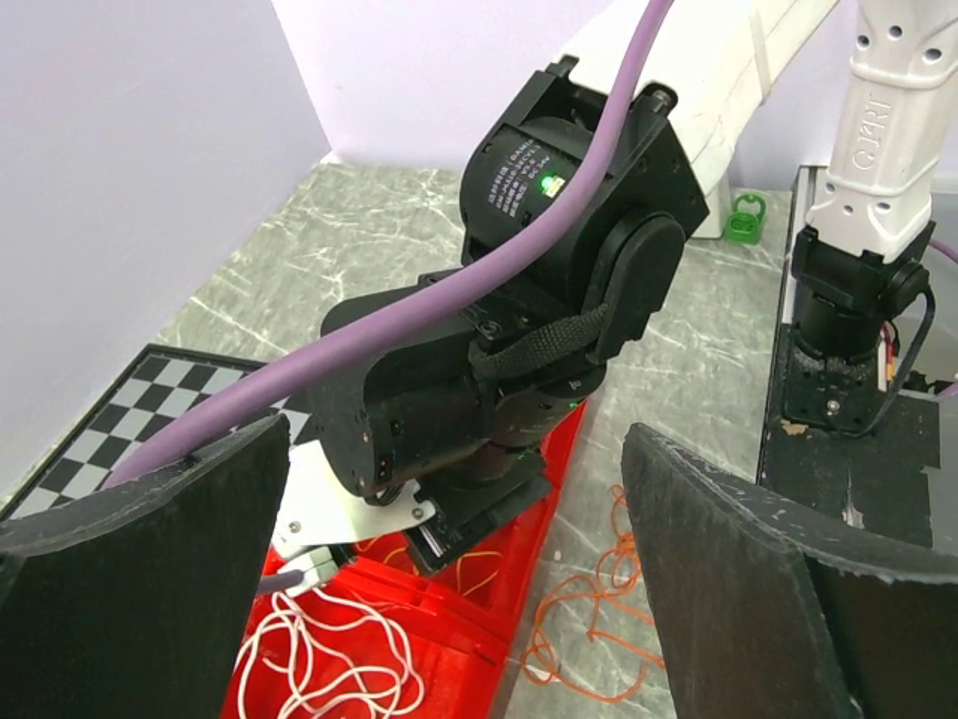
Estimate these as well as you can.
Measured along the approach axis, the fingertips are short of the red tray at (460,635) by 2.4 cm.
